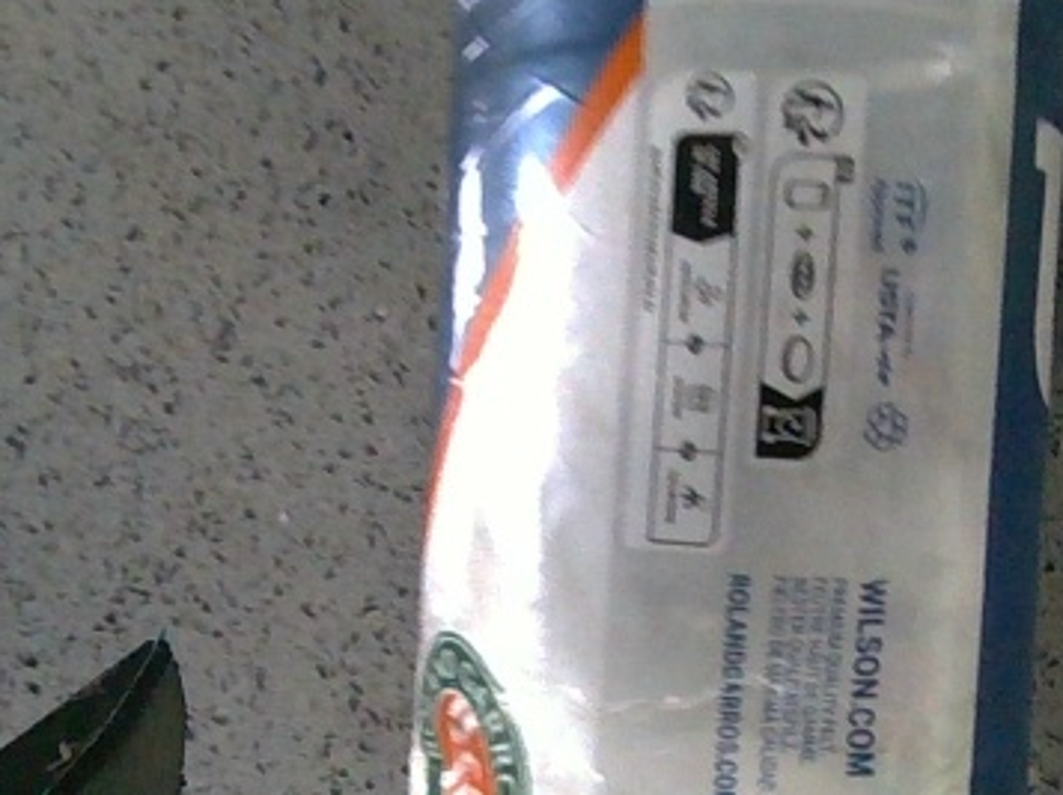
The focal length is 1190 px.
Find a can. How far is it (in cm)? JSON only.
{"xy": [725, 671], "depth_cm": 11.2}
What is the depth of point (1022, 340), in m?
0.12
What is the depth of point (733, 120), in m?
0.11
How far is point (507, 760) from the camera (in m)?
0.12
